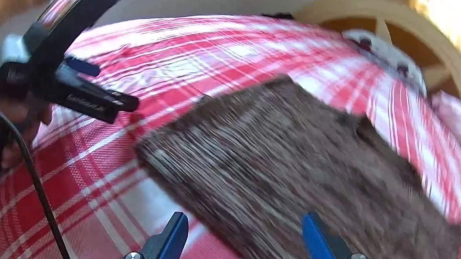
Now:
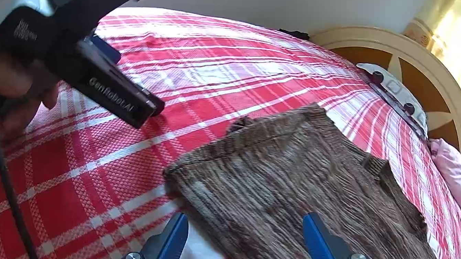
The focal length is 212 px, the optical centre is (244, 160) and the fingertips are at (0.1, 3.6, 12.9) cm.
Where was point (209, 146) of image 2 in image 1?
[171, 123]
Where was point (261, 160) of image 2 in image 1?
[217, 126]
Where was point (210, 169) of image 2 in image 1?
[171, 140]
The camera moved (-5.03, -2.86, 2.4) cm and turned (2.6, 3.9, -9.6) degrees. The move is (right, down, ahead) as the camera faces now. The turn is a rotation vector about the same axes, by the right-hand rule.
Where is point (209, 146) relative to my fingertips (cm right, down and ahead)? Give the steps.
In image 1: (171, 123)
Lens distortion: too large to triangulate
Estimated depth ≈ 16.7 cm
Right of the camera = (x − centre x) × depth ÷ focal length = (209 − 244) × 16.7 ÷ 212 = -2.8 cm
Down from the camera = (y − centre y) × depth ÷ focal length = (146 − 160) × 16.7 ÷ 212 = -1.1 cm
From the fingertips = (right, down, depth) − fingertips = (-2.8, -1.1, 16.7) − (0.1, 3.6, 12.9) = (-2.9, -4.7, 3.8) cm
Would closing now pinch that exact spot? no
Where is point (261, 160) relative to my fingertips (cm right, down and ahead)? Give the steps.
In image 1: (217, 126)
Lens distortion: small
With the camera's turn undone = (217, 126) rotated by (-2.6, -3.9, 9.6) degrees = (208, 130)
Parallax in x = 208 − 261 = -53 px
Pixels from centre = 208 − 244 = -36 px
Depth = (focal length × move right − pixels from centre × move ahead) ÷ parallax = (212 × (-5.03) − (-36) × 2.4) ÷ (-53) = (-1066.36 − (-86.4)) ÷ (-53) = -979.96 ÷ (-53) = 18.5 cm
Right of the camera = (x − centre x) × depth ÷ focal length = (261 − 244) × 18.5 ÷ 212 = 1.5 cm
Down from the camera = (y − centre y) × depth ÷ focal length = (160 − 160) × 18.5 ÷ 212 = 0.0 cm
From the fingertips = (right, down, depth) − fingertips = (1.5, 0.0, 18.5) − (0.1, 3.6, 12.9) = (1.4, -3.6, 5.6) cm
Would closing now pinch that exact spot? no
